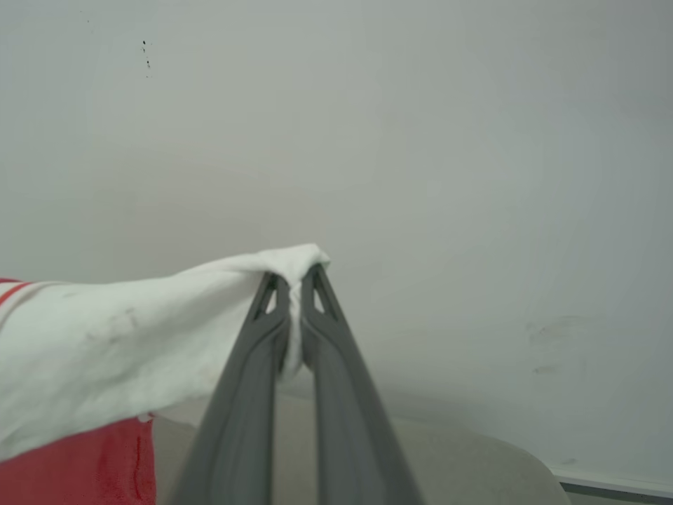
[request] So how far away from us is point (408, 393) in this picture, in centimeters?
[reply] Looks like 72.1 cm.
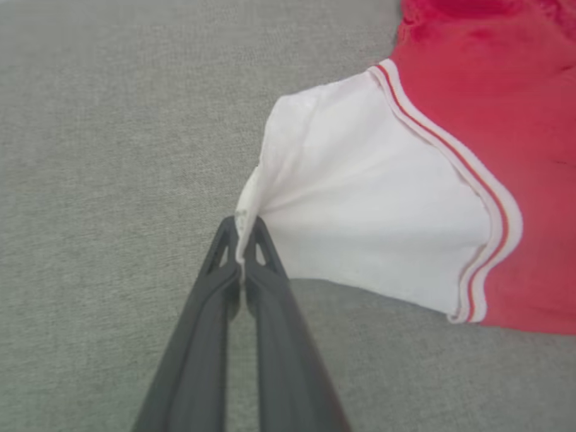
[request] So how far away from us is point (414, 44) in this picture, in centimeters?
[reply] Looks like 21.5 cm.
